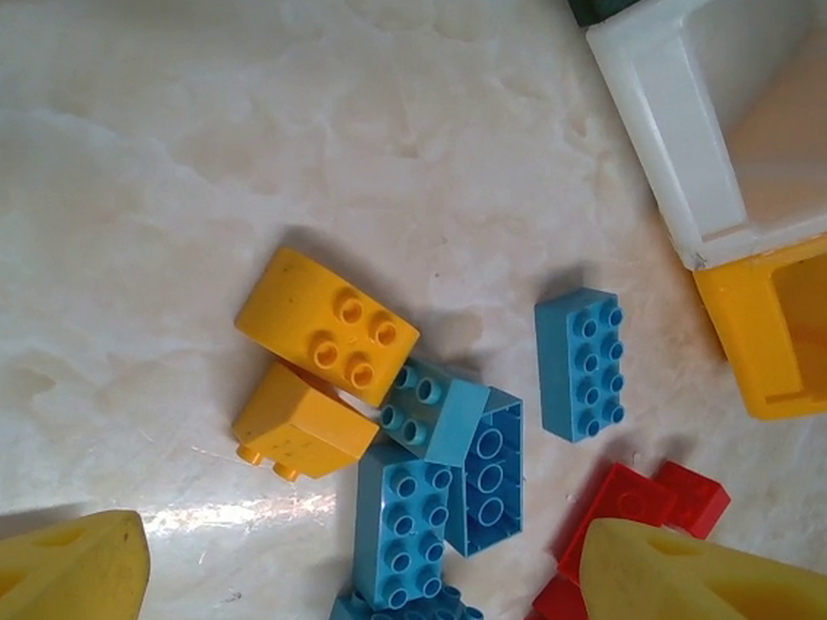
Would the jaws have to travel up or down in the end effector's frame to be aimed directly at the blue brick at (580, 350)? down
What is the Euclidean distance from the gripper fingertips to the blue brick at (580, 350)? about 0.184 metres
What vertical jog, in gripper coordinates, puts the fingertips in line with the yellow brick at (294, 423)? 0.030 metres down
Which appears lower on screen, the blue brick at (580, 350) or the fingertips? the fingertips
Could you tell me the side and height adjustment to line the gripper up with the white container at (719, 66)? 0.170 metres right, 0.067 metres up
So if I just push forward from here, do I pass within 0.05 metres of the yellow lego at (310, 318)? yep
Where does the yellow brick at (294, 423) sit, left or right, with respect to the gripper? left
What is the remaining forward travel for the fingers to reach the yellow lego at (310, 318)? about 0.099 metres
